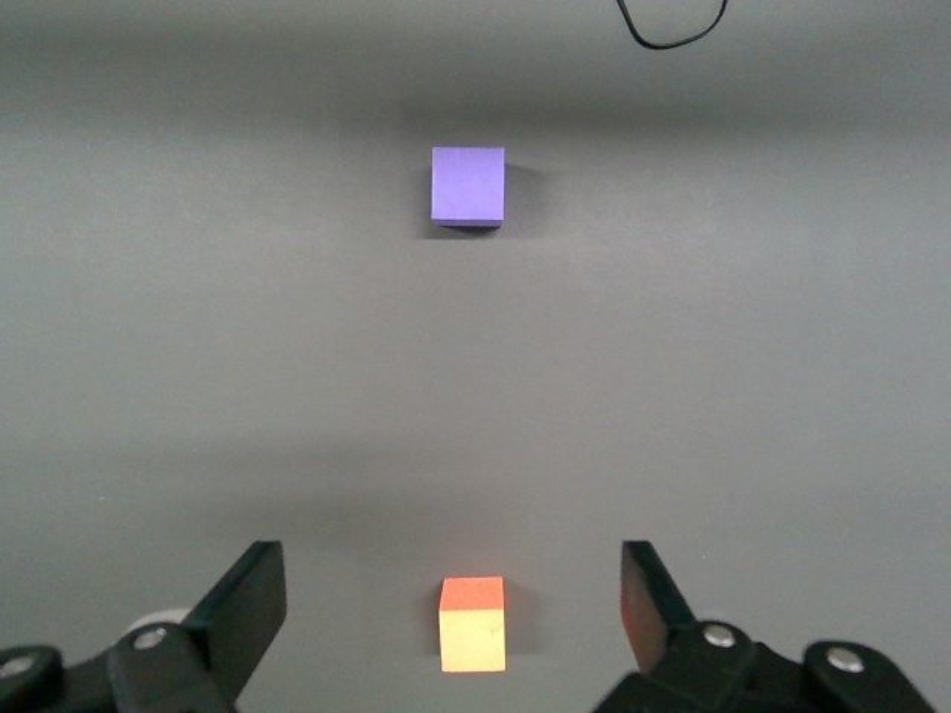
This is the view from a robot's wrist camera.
Operator: If this photo were flipped upside down, would the purple block seen at (467, 171) appear above the orange block seen at (473, 600)?
Robot: no
Operator: If the items were listed from top to bottom as they appear in the image, would the orange block seen at (473, 600) come before the purple block seen at (467, 171)?
Robot: no
